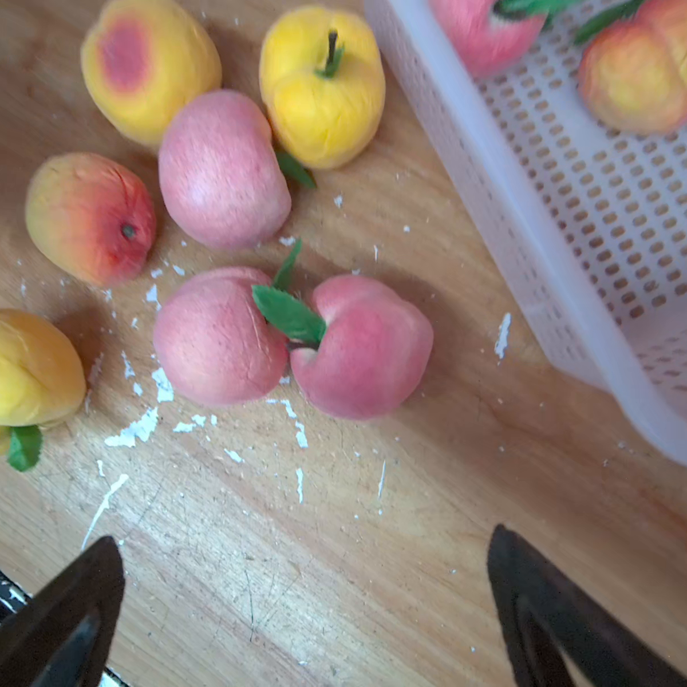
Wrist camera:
Input: Which horizontal direction in the camera image points from the orange-red peach @ [87, 208] toward the pink peach @ [221, 351]: left or right?
(A) left (B) right
Output: (B)
Input: Which of the gripper's sides, left or right, faces away from the leaf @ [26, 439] from the wrist camera's view?
(A) right (B) left
Output: (A)
Input: With respect to the orange-red peach @ [87, 208], does a leftward slide of the gripper in the camera image move it away from it or toward it?
(A) toward it (B) away from it
Output: (A)
Input: If you widened the canvas to add room next to the pink peach @ [221, 351] on the side away from the leaf, which edge would you extend, left or right?
(A) left (B) right
Output: (B)
